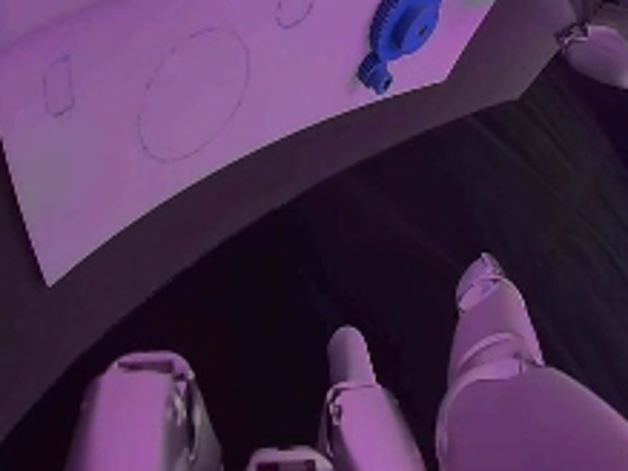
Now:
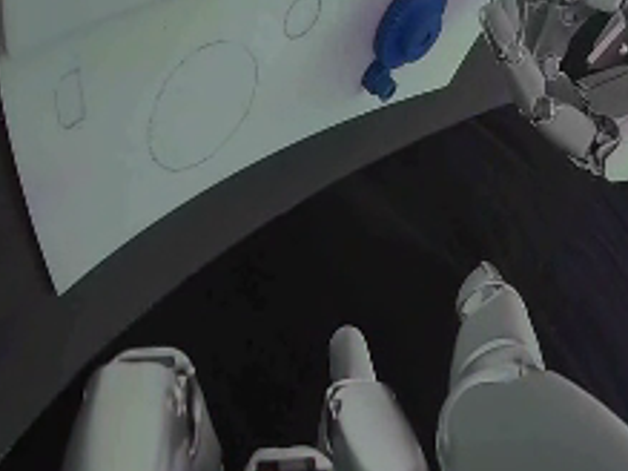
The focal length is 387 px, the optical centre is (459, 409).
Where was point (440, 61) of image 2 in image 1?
[436, 55]
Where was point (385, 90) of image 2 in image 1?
[381, 83]
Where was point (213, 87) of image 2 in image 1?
[206, 76]
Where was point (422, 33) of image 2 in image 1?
[419, 25]
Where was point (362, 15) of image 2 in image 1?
[357, 6]
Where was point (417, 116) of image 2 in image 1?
[414, 110]
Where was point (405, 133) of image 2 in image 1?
[403, 128]
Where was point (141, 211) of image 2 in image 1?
[133, 201]
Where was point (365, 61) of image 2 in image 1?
[360, 53]
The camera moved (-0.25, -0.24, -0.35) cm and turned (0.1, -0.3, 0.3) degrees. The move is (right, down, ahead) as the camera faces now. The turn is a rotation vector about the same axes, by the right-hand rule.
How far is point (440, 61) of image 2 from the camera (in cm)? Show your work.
Match in image 1: (436, 55)
Lens distortion: too large to triangulate
Depth by eye ≈ 31.6 cm
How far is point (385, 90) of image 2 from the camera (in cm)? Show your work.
Match in image 1: (381, 83)
Lens distortion: too large to triangulate
Depth by eye ≈ 24.5 cm
